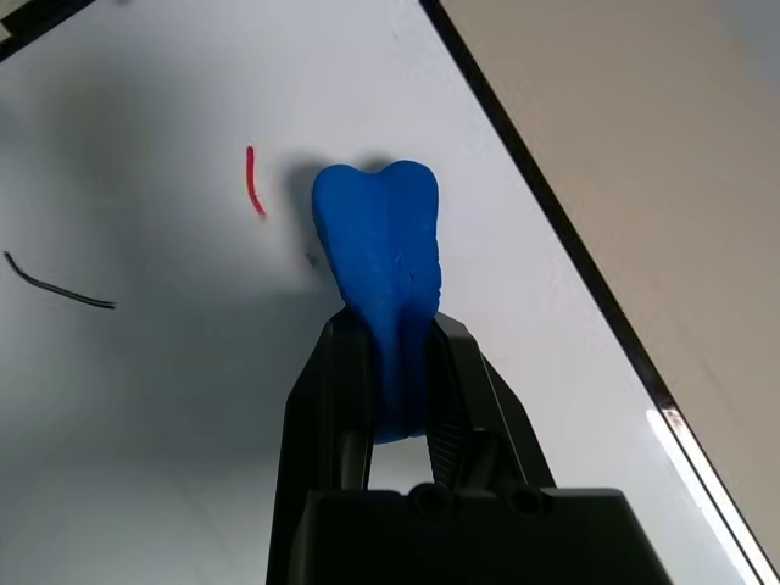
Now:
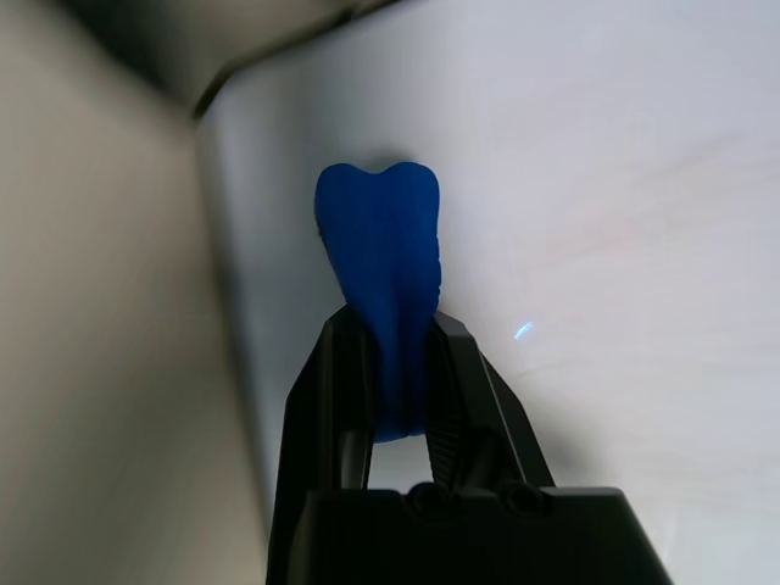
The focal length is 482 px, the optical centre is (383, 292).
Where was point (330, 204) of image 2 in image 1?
moved
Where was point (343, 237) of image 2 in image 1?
moved
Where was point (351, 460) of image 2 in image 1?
on the gripper
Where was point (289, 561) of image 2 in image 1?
on the gripper
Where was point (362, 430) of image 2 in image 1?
on the gripper
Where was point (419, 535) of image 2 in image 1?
on the gripper
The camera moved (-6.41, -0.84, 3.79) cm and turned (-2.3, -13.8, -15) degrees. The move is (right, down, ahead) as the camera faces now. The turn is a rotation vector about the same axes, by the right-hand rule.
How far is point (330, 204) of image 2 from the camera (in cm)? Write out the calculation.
Match in image 1: it moved, so can't triangulate
Depth ≈ 12.0 cm
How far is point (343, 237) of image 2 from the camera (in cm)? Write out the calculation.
Match in image 1: it moved, so can't triangulate
Depth ≈ 12.0 cm
